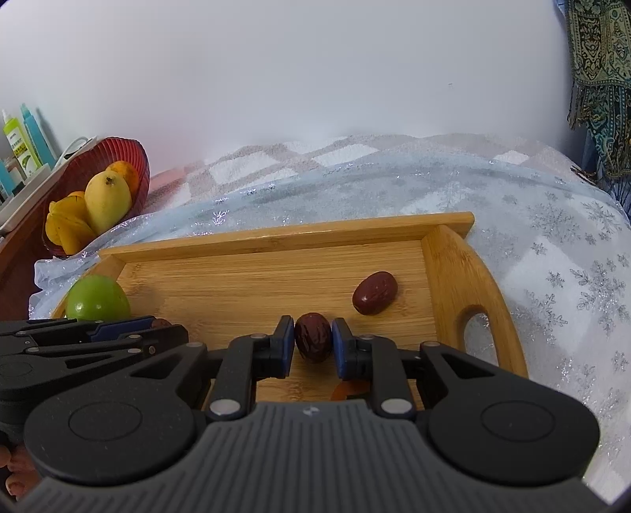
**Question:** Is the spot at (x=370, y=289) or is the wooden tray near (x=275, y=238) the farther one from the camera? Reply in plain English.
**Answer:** The wooden tray near (x=275, y=238), it's more distant.

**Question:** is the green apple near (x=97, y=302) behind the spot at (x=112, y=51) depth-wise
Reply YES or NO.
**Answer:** NO.

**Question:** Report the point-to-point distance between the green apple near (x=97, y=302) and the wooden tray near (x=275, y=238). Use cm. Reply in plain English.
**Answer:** 15.5 centimetres

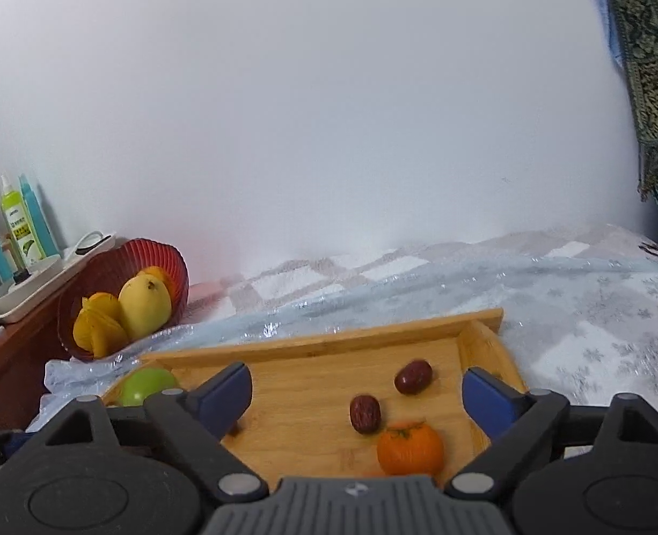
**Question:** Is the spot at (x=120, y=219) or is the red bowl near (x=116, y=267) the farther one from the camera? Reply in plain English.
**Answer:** The spot at (x=120, y=219), it's more distant.

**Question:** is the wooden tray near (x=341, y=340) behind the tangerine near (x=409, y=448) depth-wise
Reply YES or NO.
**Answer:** YES.

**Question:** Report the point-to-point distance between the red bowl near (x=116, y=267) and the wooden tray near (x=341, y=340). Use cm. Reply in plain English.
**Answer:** 42.9 centimetres

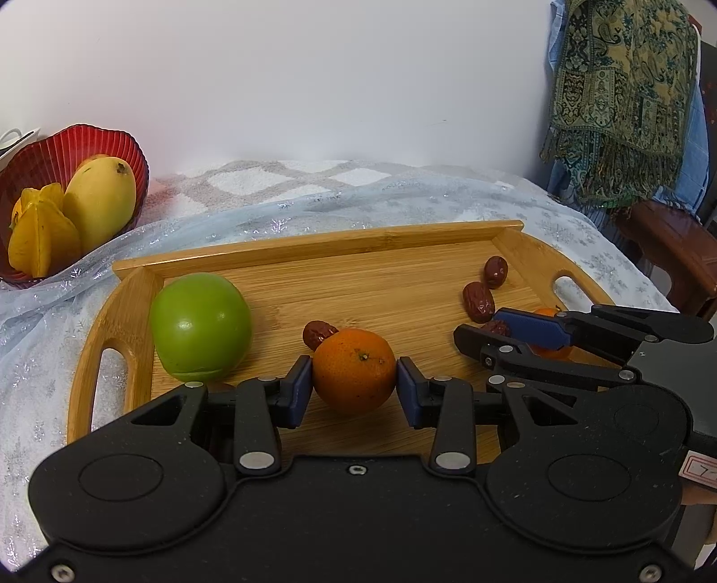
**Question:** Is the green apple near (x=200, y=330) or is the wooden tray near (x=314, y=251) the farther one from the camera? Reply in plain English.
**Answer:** The wooden tray, it's more distant.

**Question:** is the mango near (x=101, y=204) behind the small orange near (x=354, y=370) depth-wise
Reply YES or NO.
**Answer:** YES.

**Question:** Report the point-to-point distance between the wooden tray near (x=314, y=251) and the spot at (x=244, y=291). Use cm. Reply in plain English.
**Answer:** 6.4 centimetres

